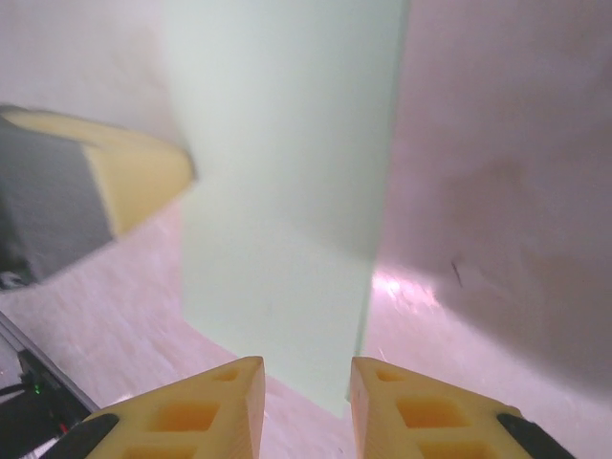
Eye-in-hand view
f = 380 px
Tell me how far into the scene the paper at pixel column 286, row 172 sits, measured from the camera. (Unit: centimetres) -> about 12.8 centimeters
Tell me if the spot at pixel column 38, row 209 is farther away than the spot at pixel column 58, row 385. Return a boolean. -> false
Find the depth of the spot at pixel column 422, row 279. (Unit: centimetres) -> about 10.7 centimeters
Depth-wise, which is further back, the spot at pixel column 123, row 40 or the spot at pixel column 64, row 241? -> the spot at pixel column 123, row 40
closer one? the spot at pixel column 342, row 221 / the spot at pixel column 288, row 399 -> the spot at pixel column 342, row 221
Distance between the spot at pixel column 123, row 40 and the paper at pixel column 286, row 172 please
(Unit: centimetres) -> about 10.6 centimeters
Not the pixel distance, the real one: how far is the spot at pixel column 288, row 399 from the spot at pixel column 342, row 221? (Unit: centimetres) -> about 8.9 centimeters
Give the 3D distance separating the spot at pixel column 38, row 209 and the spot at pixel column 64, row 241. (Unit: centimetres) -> about 1.3 centimeters
